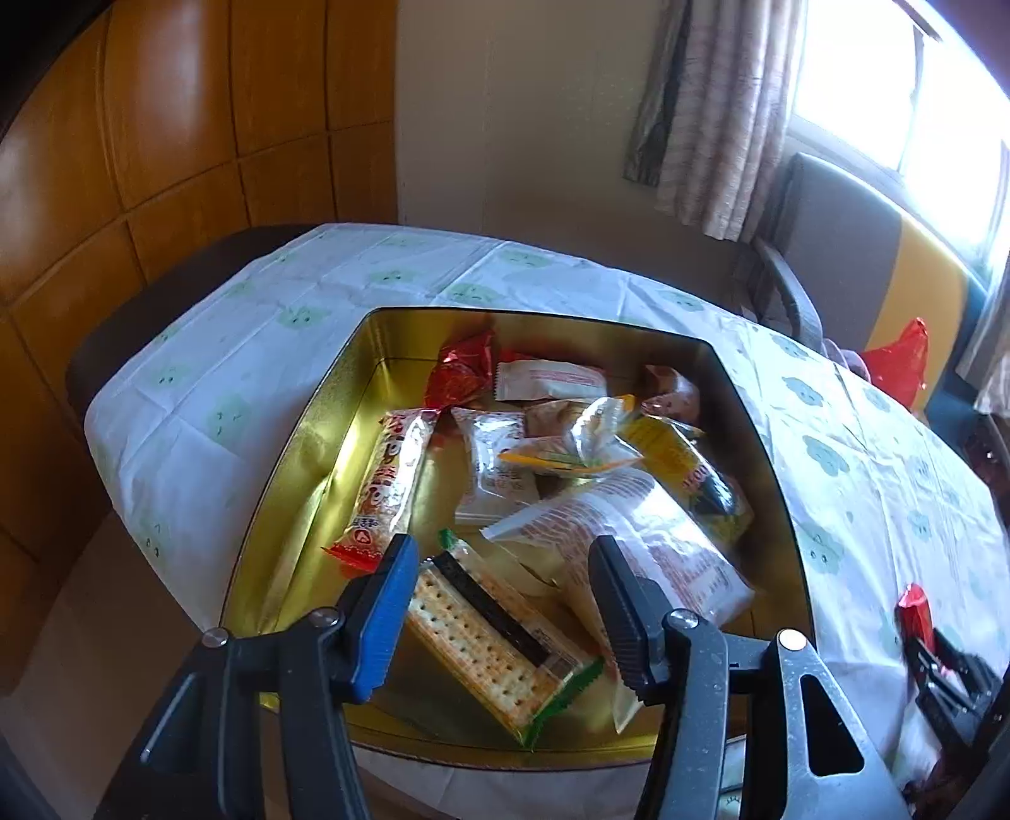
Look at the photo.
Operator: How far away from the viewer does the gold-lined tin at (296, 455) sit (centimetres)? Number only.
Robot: 20
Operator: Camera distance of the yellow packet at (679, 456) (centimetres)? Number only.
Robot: 22
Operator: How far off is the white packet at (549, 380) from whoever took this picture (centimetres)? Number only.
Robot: 28
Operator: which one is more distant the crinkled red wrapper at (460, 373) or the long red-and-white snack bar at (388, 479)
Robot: crinkled red wrapper
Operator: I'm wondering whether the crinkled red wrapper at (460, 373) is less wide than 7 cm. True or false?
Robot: true
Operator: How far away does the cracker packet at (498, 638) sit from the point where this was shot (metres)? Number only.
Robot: 0.16
